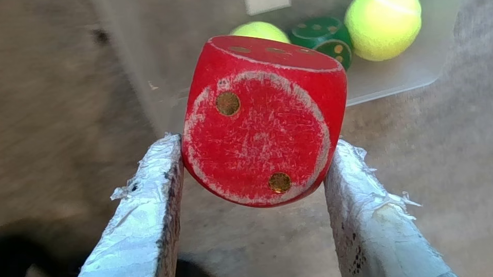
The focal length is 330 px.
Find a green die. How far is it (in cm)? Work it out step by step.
Location: (320, 34)
Edges: (299, 23), (351, 49)
Size in the image = sqrt((351 - 299)^2 + (49 - 23)^2) = 58 px
Real size: about 5.4 cm
Distance = focal length * real size / size in the image = 330 * 5.4 / 58 = 30.7 cm
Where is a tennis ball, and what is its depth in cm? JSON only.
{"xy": [382, 17], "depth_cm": 27.6}
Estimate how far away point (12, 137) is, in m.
0.361
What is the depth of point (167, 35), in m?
0.311
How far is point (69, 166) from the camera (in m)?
0.400
